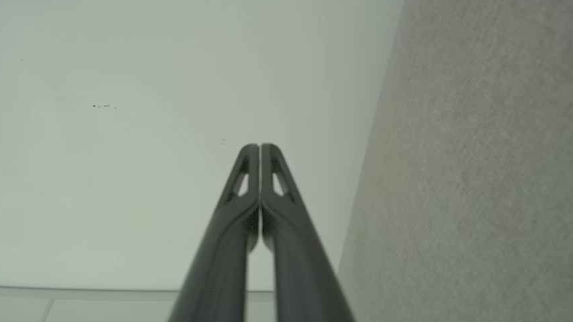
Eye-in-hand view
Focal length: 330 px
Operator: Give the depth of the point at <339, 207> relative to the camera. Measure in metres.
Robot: 0.863m
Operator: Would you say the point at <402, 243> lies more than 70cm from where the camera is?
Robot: no
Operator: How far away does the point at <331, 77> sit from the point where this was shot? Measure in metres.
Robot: 0.620m
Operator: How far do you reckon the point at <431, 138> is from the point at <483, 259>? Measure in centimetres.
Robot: 10.0cm
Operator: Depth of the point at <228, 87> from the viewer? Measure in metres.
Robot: 0.625m
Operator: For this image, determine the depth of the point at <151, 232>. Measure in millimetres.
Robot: 904mm
